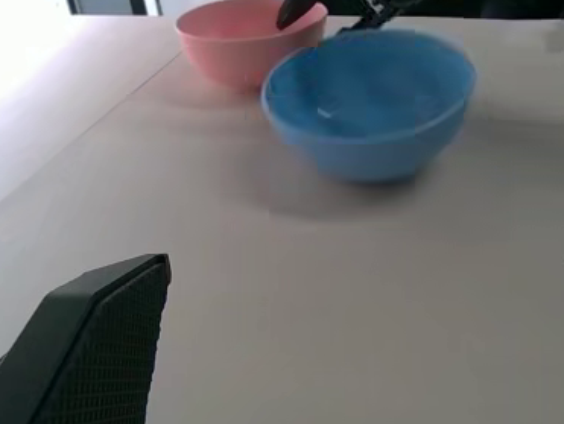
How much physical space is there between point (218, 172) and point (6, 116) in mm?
226

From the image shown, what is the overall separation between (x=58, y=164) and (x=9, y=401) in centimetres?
38.9

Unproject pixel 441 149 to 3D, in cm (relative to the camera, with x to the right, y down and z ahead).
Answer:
(9.5, -3.7, 35.2)

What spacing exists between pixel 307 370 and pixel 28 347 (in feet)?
0.619

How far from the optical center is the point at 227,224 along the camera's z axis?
344 mm

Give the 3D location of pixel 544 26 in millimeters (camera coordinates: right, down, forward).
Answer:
(278, -197, 619)

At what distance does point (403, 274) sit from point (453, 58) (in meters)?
0.170

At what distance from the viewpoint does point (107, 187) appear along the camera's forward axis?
394 mm

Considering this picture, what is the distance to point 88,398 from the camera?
7.1 centimetres

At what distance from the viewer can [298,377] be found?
244 mm

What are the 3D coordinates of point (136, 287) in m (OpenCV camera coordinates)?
(-0.021, 0.011, 0.088)

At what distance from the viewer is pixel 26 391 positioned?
0.210 feet

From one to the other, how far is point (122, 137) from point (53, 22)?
1.174ft

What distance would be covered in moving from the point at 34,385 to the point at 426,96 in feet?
1.240

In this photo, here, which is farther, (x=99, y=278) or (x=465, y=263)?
(x=465, y=263)

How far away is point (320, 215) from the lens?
0.341 meters

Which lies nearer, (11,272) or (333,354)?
(333,354)

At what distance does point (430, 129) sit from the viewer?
1.082 ft

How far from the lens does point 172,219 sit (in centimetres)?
35.5

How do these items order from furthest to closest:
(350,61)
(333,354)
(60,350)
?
(350,61)
(333,354)
(60,350)

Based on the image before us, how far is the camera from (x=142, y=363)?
3.43 inches

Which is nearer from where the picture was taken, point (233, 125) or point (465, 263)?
point (465, 263)

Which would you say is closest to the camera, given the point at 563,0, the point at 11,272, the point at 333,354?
the point at 333,354
